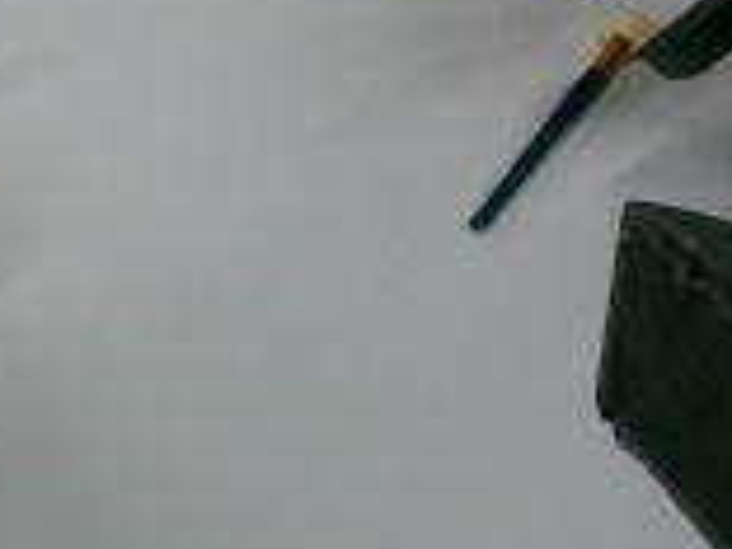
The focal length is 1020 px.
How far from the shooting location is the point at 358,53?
39.9cm

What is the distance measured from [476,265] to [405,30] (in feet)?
0.446

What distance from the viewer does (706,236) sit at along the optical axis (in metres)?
0.094

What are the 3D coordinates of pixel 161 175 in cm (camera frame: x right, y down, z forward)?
(-6.6, -3.2, 32.2)

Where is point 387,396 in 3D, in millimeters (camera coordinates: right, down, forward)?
(4, 32, 277)

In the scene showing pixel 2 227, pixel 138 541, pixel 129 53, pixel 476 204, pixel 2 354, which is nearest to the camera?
pixel 138 541

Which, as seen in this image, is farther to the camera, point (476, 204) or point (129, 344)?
point (476, 204)

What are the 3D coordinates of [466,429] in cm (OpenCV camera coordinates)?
(2.4, 3.9, 27.4)

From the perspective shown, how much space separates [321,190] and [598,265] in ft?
0.288

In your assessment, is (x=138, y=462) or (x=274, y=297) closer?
(x=138, y=462)

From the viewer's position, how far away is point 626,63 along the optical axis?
0.428 meters

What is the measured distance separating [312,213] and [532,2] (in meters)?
0.184

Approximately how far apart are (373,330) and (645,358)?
0.196m

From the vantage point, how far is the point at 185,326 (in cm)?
27.9

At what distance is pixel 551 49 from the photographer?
0.425 meters

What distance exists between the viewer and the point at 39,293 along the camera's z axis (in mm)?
276

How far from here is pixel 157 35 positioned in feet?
1.260

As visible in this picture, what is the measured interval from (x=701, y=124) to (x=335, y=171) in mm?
148

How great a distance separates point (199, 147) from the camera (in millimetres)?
337

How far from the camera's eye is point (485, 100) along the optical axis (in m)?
0.391

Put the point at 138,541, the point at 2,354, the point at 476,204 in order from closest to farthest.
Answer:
the point at 138,541 < the point at 2,354 < the point at 476,204

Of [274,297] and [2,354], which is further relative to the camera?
[274,297]

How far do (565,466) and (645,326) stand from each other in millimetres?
182
